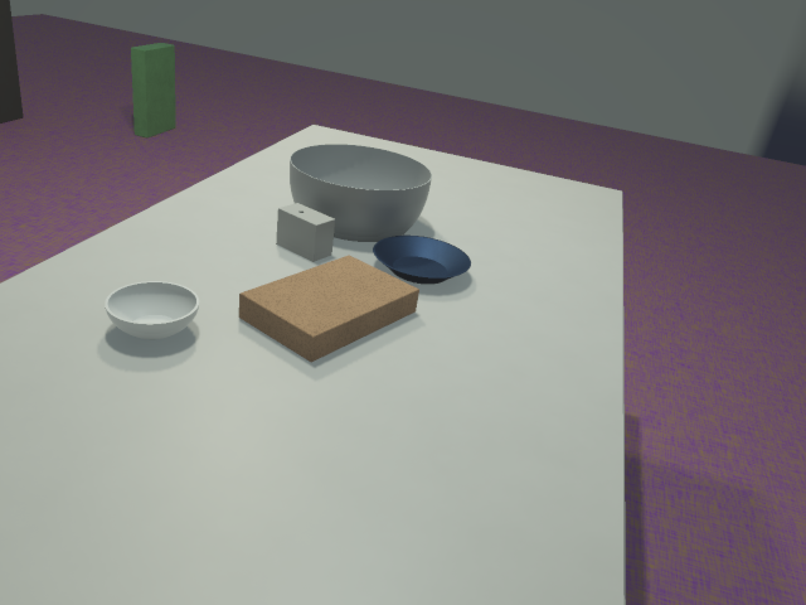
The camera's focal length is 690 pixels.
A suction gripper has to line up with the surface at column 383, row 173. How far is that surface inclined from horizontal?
81 deg
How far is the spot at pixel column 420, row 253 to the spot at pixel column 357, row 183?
244 mm
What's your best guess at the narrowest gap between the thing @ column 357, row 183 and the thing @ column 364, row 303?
103 mm
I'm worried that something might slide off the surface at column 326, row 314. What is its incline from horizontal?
0 deg
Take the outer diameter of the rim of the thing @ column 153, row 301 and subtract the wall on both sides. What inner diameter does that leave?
90 mm
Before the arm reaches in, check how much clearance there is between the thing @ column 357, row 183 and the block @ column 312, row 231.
22 mm
